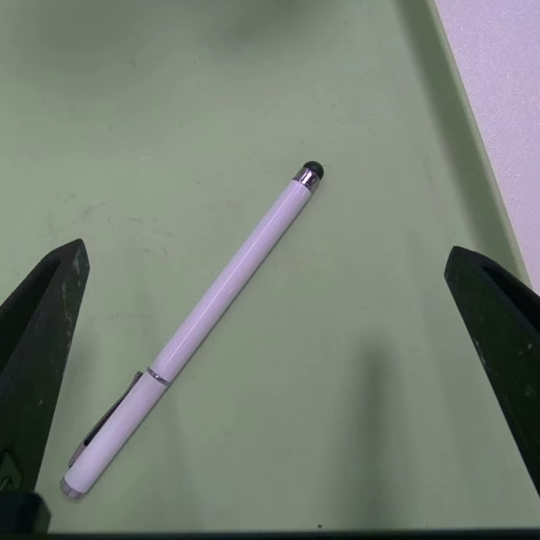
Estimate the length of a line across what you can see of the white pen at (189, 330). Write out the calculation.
Physical size ~ 14.0 cm
Edges: (64, 493), (318, 163)
Apparent size = sqrt((318 - 64)**2 + (493 - 163)**2) = 416 px
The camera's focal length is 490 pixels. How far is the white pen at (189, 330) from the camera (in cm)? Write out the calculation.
Depth = focal length * physical size / apparent size = 490 * 14.0 / 416 = 16.5 cm
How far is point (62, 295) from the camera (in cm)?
10.3
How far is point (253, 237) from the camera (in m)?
0.17
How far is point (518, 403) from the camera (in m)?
0.09
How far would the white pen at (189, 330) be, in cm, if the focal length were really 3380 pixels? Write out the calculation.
Depth = focal length * physical size / apparent size = 3380 * 14.0 / 416 = 113.8 cm
